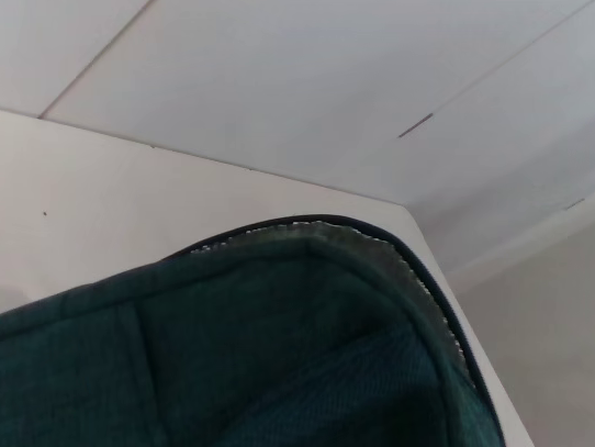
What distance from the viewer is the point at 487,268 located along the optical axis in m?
1.481

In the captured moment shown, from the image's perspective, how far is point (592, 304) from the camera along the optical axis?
1.483 m

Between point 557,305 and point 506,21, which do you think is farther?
point 557,305

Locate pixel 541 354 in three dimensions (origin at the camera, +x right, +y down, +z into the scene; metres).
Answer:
(0.552, 0.296, 1.533)

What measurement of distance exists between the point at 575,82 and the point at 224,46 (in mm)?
466

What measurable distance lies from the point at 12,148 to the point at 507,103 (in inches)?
20.79

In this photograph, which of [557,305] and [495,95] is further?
[557,305]

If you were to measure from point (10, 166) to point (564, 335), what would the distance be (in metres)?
1.369

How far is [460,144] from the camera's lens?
0.807 meters

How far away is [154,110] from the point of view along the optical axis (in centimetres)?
50.4

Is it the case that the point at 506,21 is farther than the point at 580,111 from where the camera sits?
No

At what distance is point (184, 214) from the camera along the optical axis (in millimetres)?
531

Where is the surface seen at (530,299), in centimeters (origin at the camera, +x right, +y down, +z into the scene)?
(53.0, 17.3, 154.3)

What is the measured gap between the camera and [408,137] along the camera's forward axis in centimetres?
73.2

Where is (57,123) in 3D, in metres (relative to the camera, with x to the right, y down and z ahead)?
(-0.168, -0.070, 0.470)

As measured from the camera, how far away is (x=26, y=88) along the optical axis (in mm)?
425

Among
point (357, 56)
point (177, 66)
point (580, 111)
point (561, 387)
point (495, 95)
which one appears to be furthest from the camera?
point (561, 387)

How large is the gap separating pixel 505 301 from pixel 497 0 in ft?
3.711

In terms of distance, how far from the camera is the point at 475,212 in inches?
42.67

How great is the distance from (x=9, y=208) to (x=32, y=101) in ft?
0.273

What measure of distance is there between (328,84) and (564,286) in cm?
112.6

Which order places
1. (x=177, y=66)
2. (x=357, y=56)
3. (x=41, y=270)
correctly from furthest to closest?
(x=357, y=56) → (x=177, y=66) → (x=41, y=270)

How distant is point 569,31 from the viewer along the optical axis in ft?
2.104
